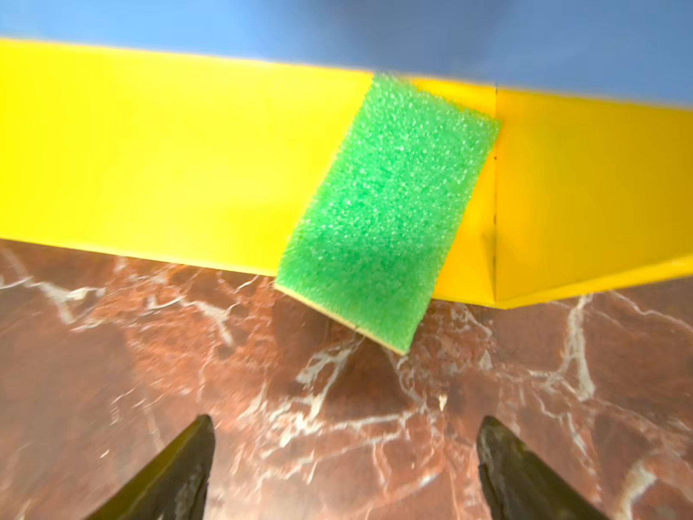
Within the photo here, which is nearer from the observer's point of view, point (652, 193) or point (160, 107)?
point (652, 193)

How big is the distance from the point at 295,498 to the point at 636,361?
0.181m

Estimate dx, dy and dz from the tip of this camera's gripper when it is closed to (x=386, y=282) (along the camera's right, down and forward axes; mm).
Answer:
(18, -42, 34)

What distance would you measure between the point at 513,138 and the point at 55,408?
26.4cm

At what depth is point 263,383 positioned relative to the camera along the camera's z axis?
14.8 centimetres

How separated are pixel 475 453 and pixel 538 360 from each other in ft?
0.177

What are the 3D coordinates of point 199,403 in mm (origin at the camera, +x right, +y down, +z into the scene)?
(-74, 67, 146)

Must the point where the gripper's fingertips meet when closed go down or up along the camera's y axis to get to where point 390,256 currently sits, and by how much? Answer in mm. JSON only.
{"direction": "up", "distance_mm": 53}

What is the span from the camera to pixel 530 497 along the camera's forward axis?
69mm

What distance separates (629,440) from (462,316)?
9.3 cm

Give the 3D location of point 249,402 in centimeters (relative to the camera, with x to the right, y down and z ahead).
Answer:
(-4.9, 6.7, 14.6)

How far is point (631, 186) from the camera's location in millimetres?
78

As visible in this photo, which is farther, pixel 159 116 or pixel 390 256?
pixel 159 116

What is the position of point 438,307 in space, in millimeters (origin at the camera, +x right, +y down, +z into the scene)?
(49, 24, 157)

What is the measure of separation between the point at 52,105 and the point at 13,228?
0.072m

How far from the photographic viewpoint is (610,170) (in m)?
0.085

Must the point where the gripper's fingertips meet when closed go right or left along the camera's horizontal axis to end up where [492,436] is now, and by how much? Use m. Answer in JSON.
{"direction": "right", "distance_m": 0.043}

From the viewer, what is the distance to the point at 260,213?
6.22 inches

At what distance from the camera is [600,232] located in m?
0.087

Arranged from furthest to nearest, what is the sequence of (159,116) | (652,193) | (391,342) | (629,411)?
(159,116) > (629,411) > (391,342) > (652,193)

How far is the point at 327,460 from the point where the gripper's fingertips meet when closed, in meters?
0.060

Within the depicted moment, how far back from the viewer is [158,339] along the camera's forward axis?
0.504 ft

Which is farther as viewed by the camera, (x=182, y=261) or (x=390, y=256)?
(x=182, y=261)

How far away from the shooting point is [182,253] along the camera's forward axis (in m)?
0.154

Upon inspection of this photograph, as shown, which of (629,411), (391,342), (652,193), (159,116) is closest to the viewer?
(652,193)

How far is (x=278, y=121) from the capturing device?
0.169m

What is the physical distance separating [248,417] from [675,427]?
0.684 feet
